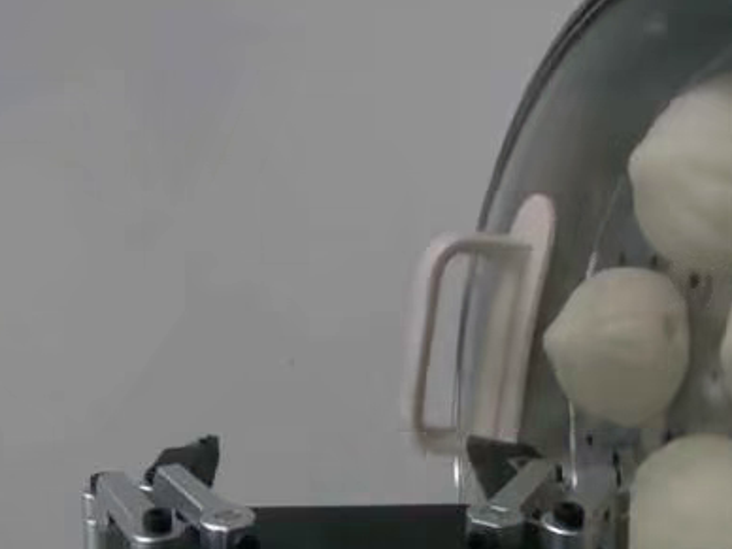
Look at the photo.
Which of these is closer to the viewer: point (x=195, y=144) or the lid handle at pixel (x=478, y=338)?
A: point (x=195, y=144)
B: the lid handle at pixel (x=478, y=338)
Answer:
B: the lid handle at pixel (x=478, y=338)
Say the depth of point (x=336, y=21).
A: 537 millimetres
B: 254 millimetres
C: 2397 millimetres
D: 1134 millimetres
Answer:
A: 537 millimetres
distance point (x=19, y=116) and the lid handle at pixel (x=478, y=338)
A: 259 millimetres
B: 422 millimetres
C: 1118 millimetres
D: 687 millimetres
Answer:
B: 422 millimetres
Could you tell me how far apart point (x=444, y=0) and point (x=472, y=74) really are?
A: 135 millimetres
B: 67 millimetres
C: 275 millimetres
D: 557 millimetres
Answer:
B: 67 millimetres
Next, the distance between point (x=195, y=144) and point (x=23, y=182).
A: 80 millimetres
B: 151 millimetres
Answer:
B: 151 millimetres
